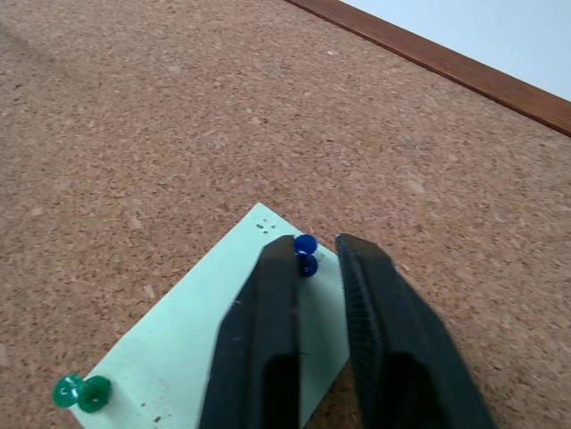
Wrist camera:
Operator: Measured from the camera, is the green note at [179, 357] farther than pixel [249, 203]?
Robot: No
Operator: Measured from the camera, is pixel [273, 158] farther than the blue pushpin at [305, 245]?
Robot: Yes
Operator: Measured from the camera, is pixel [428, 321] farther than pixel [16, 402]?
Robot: No
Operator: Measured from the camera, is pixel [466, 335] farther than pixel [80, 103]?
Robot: No
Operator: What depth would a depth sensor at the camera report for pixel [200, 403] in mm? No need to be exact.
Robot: 86 mm
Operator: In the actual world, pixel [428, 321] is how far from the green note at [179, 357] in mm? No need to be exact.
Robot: 63 mm
